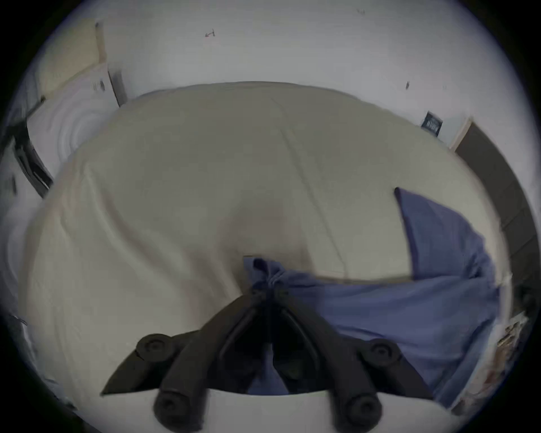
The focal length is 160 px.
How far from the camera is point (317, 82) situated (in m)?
0.583

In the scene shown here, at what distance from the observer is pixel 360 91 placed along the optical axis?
571 mm

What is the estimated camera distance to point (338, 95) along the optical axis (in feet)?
1.644

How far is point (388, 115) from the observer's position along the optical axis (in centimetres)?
46.0

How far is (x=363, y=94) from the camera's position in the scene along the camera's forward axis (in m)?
0.580

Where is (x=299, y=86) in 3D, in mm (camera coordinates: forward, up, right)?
(544, 578, 127)

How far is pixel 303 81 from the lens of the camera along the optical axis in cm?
59.1

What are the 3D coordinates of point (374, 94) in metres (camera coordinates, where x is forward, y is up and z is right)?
(0.560, 0.652, 0.546)

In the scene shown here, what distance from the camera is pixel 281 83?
0.553 metres

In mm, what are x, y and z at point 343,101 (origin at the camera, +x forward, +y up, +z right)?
(441, 418, 264)

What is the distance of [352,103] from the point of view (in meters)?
0.444

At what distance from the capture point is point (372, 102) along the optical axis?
0.596 meters
